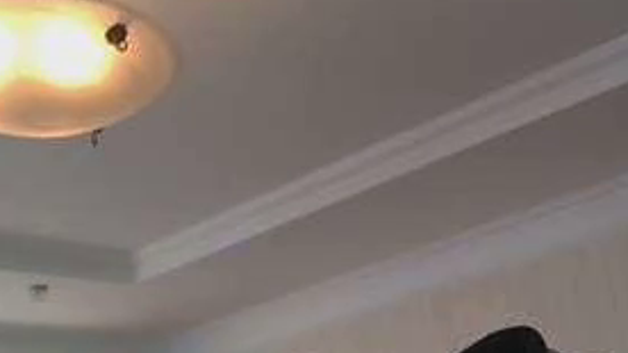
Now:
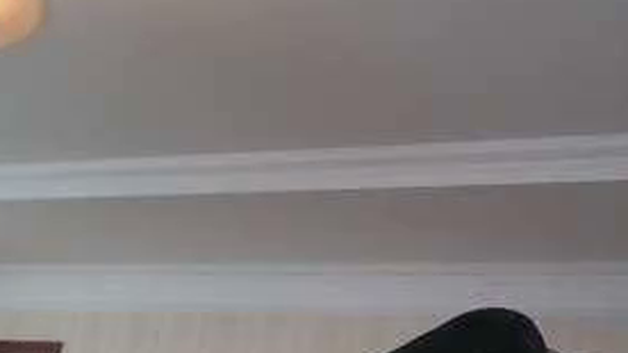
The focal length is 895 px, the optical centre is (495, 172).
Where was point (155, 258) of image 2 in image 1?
[358, 263]
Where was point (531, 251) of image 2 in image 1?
out of view
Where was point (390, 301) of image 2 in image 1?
[580, 230]
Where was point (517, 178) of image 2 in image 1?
out of view
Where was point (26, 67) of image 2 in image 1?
[185, 123]
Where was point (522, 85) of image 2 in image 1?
out of view
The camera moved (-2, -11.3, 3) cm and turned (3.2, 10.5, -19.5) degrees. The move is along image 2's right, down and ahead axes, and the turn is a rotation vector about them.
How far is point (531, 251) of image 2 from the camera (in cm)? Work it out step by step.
In image 1: out of view, so can't triangulate
Depth by eye: about 379.3 cm
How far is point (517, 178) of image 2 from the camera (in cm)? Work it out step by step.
In image 1: out of view, so can't triangulate
Depth by eye: about 307.4 cm
